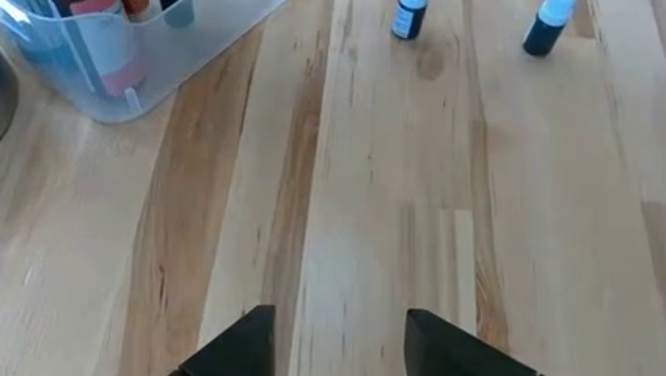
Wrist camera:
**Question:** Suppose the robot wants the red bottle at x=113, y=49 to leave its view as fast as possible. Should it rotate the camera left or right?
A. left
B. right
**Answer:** B.

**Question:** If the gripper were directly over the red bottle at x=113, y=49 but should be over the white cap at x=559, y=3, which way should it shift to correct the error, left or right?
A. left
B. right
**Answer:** B.

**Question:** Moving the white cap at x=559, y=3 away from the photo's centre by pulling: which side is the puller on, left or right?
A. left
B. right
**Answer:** B.

